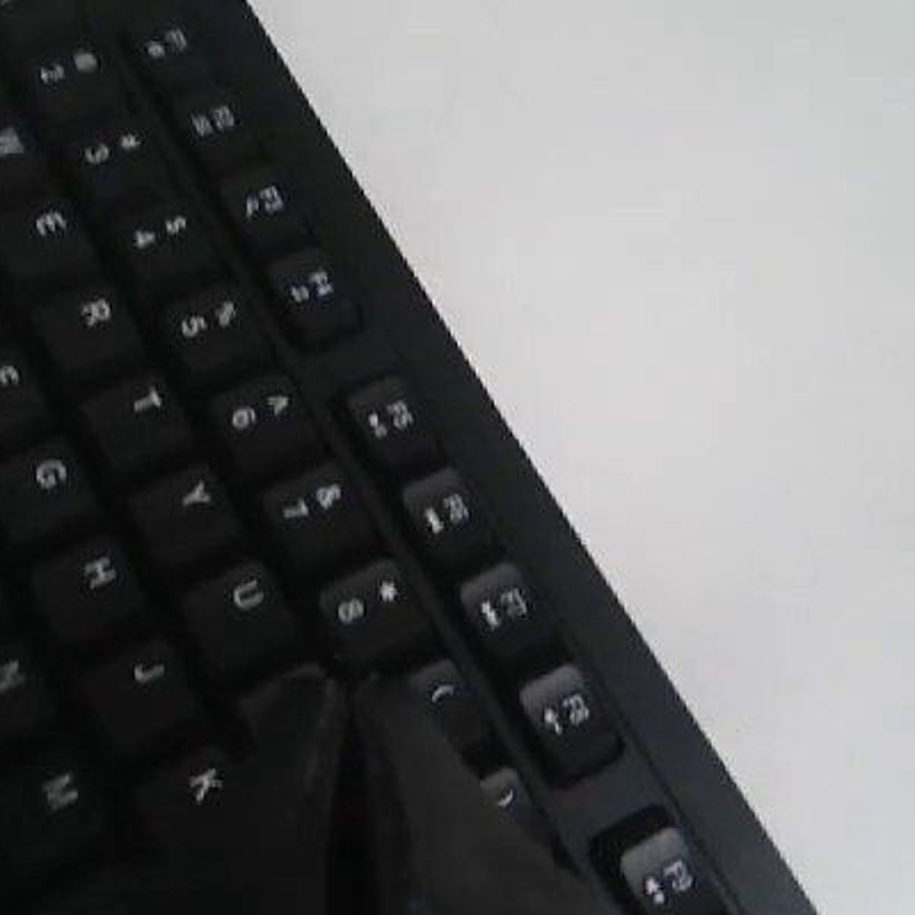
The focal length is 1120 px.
1. Is the gripper lined up with the keyboard at (x=46, y=417) to within 2 cm? Write 1 for yes and 0 for no.
0
2. how far ahead along the gripper direction is the keyboard at (x=46, y=417)
In cm, please. Just the number.
7.8
